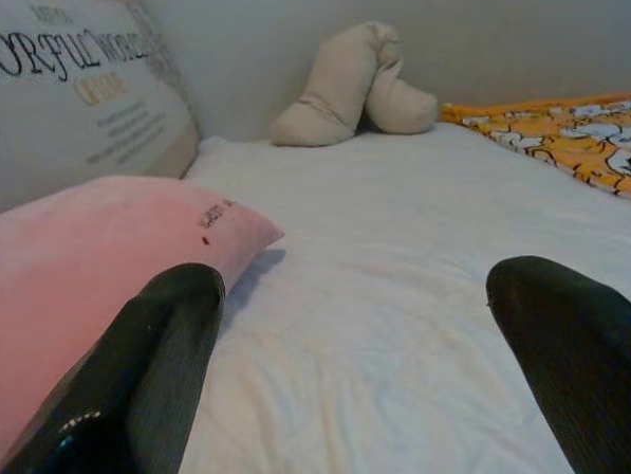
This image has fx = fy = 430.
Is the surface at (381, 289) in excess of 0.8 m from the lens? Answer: No
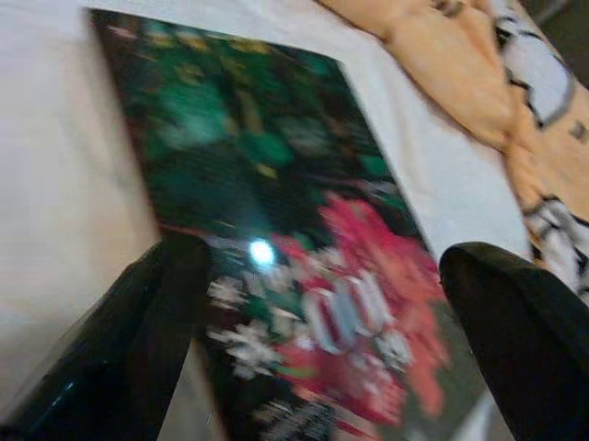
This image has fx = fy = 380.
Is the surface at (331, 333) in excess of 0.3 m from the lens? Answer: No
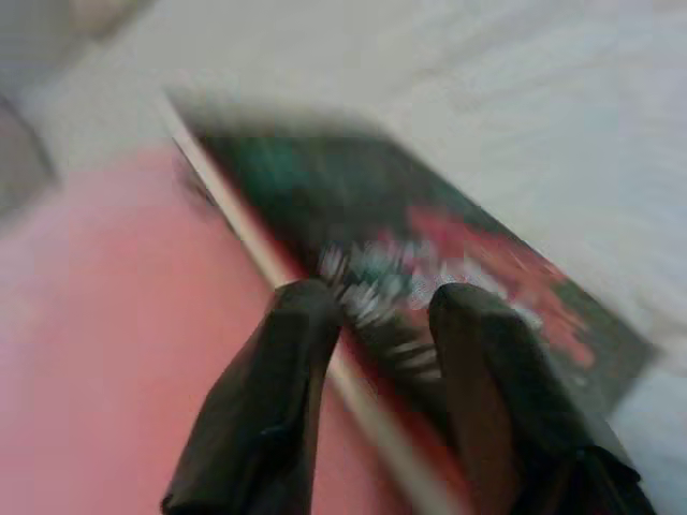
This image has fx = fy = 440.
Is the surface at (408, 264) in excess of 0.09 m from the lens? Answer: Yes
